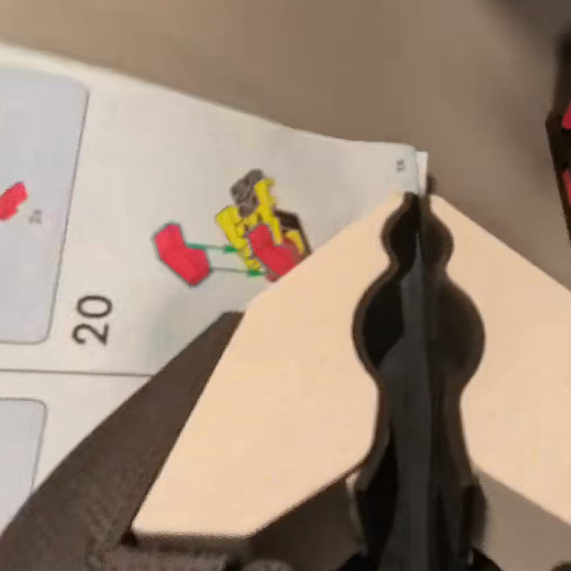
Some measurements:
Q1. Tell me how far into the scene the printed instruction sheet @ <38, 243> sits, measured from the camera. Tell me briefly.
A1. Roughly 5.3 in from the viewpoint.

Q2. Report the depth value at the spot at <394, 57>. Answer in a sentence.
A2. It's roughly 6.7 in from the lens.

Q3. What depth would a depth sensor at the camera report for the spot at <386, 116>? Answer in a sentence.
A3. The camera is 6.5 in from the spot at <386, 116>.

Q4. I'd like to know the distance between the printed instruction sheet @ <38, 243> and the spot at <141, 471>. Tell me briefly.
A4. ~2.9 in

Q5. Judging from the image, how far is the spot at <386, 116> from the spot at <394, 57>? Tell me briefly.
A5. Roughly 0.8 in in a straight line.

